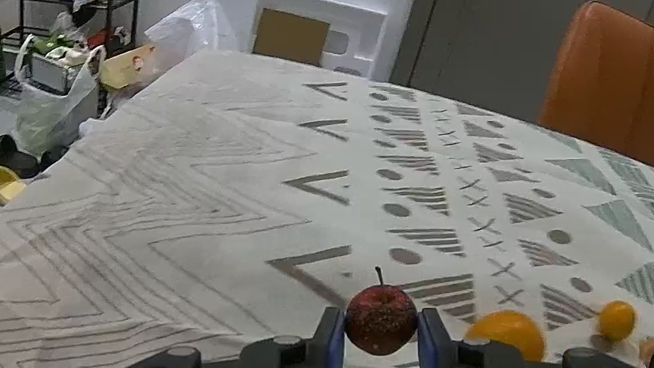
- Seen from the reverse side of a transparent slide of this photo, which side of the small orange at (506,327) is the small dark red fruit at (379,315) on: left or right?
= right
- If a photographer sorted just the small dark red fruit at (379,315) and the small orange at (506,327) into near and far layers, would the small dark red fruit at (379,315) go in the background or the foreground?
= the foreground
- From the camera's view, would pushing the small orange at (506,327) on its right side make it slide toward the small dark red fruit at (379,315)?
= yes
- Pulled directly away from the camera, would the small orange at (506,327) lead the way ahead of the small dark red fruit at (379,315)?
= yes
